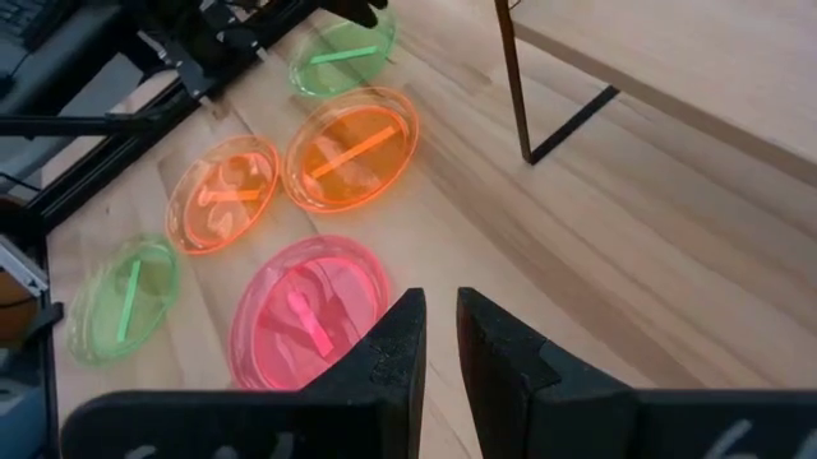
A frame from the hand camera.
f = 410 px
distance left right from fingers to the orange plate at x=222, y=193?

left: 0.228 m

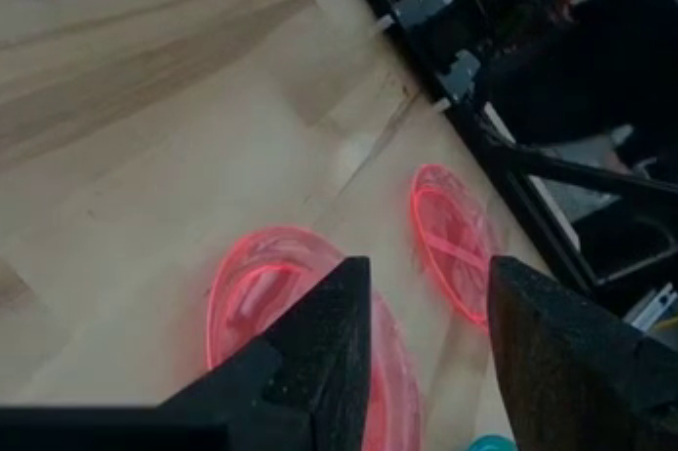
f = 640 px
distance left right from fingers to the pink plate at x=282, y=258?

left: 0.066 m

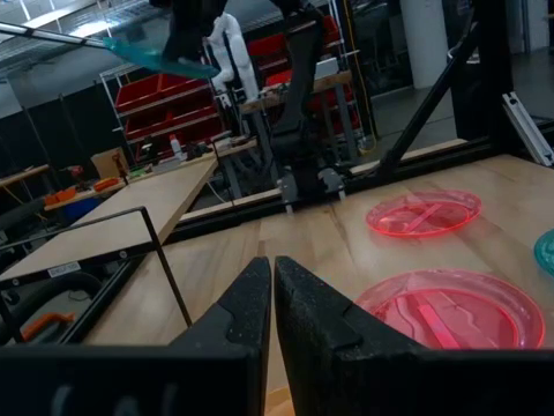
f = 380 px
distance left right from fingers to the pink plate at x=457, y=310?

right: 0.194 m

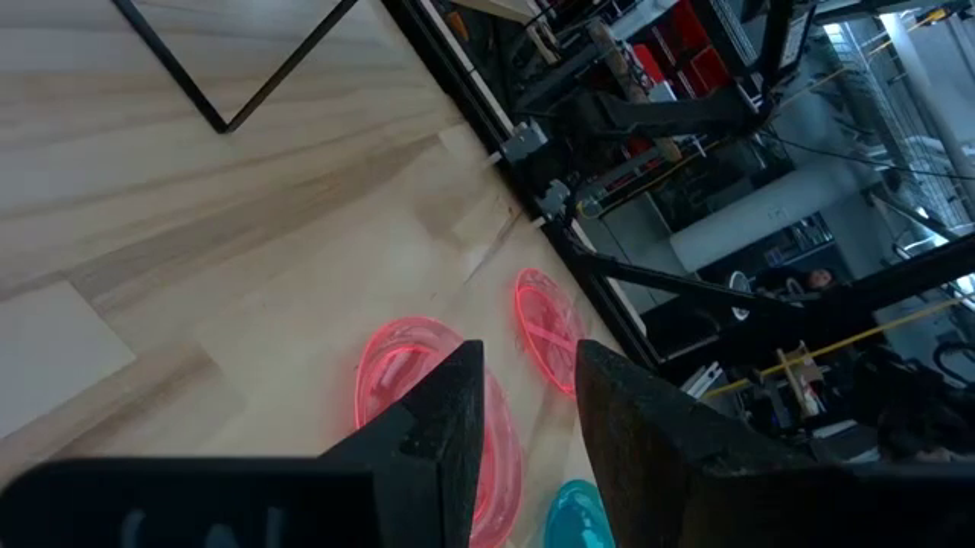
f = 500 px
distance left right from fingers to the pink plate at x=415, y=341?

left: 0.066 m

